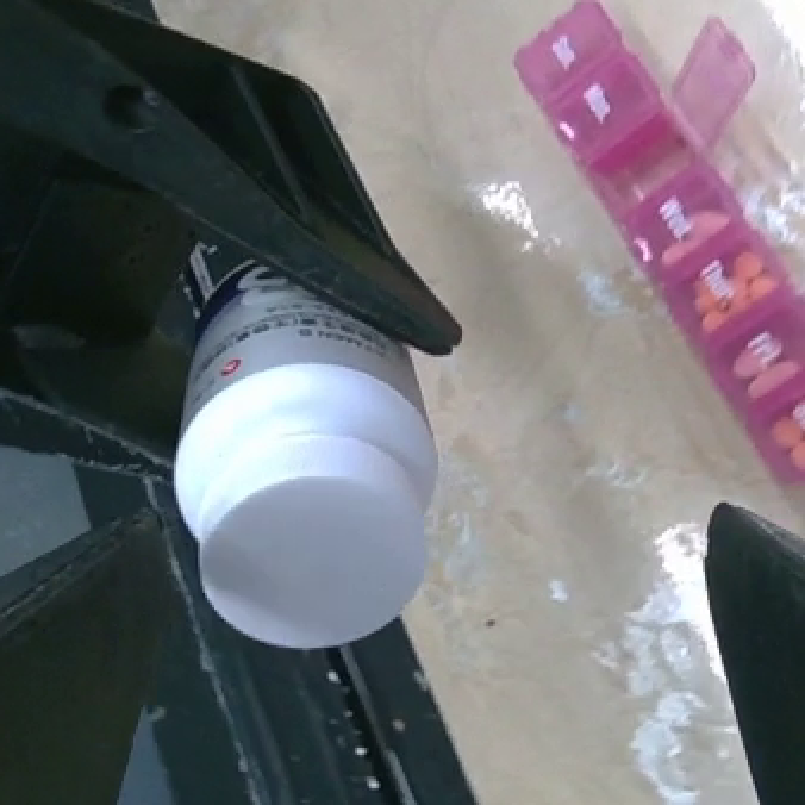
Q1. Would you say the white cap near (315, 548) is left or right of the gripper?
A1. left

Q2. How far forward is the pink translucent organiser strip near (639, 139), measured from the fingertips along where the gripper points? Roughly is fine.
A2. 223 millimetres

Q3. How should I move, left or right, to get my gripper in line with the small white bottle?
A3. left

